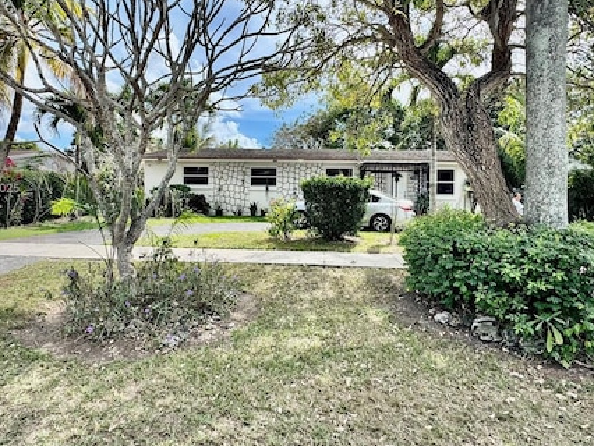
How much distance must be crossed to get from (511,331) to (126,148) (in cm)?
437

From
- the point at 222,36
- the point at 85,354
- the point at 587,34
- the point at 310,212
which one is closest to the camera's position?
the point at 85,354

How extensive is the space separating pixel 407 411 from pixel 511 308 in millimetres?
1641

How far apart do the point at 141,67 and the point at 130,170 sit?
3.64ft

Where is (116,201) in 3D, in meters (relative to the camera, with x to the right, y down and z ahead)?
(-2.20, -0.28, 4.85)

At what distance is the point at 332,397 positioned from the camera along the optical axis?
309 centimetres

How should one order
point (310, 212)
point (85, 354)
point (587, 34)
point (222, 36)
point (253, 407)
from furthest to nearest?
1. point (310, 212)
2. point (587, 34)
3. point (222, 36)
4. point (85, 354)
5. point (253, 407)

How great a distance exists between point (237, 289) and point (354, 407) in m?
2.92

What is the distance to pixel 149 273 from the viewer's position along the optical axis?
15.4ft

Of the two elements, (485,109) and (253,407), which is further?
(485,109)

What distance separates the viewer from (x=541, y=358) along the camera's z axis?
373 cm

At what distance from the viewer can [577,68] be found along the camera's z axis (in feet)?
21.0

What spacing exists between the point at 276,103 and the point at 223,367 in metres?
5.98

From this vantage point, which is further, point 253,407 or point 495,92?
point 495,92

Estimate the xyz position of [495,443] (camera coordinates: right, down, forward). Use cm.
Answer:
(121, 133, 261)

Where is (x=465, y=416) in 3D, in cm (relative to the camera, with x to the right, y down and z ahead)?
(114, 130, 291)

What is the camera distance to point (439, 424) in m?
2.81

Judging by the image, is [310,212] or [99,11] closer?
[99,11]

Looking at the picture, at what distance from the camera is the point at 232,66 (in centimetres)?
494

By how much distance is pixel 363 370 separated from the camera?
3.53 meters

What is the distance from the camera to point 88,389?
3135mm

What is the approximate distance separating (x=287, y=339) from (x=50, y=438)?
2139 millimetres

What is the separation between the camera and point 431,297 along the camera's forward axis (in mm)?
5132
